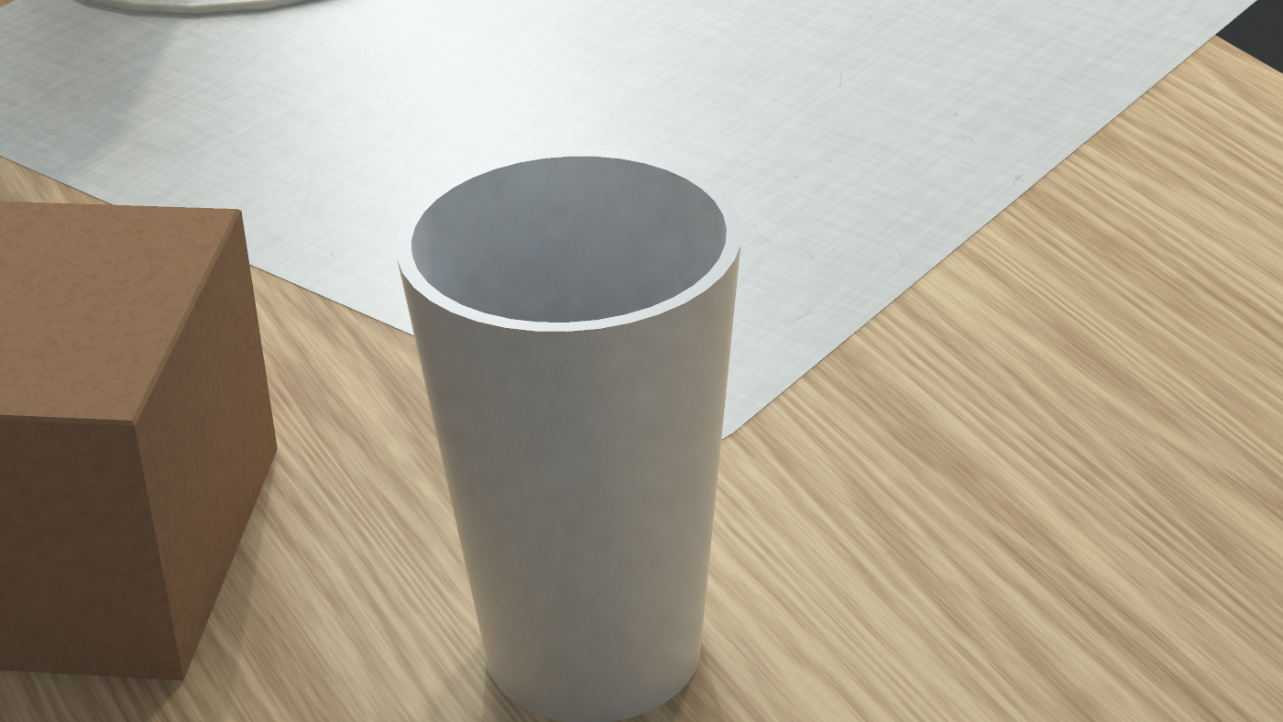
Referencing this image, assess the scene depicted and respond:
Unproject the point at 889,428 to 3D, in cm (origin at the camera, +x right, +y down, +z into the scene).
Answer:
(6.2, 1.7, 59.3)

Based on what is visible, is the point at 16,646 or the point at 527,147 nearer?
the point at 16,646

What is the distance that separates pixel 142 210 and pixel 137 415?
8.3 centimetres

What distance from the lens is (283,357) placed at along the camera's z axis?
628 mm

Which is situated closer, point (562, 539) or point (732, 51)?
point (562, 539)

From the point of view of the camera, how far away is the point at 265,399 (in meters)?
0.580

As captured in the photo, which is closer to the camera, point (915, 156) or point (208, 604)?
point (208, 604)

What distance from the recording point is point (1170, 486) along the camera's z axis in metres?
0.570

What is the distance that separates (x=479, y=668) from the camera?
0.525 meters

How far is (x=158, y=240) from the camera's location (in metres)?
0.542

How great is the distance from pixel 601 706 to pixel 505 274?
9.5 centimetres

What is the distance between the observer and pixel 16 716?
0.517 metres

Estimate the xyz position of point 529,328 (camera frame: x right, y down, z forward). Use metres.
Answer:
(-0.021, -0.006, 0.440)

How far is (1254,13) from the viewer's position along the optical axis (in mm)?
1269

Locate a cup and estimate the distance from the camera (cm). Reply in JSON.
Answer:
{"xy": [578, 412], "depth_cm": 45.2}

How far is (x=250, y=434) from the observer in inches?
22.38

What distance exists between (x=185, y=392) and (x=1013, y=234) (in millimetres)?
257

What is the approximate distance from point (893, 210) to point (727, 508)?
0.145 m
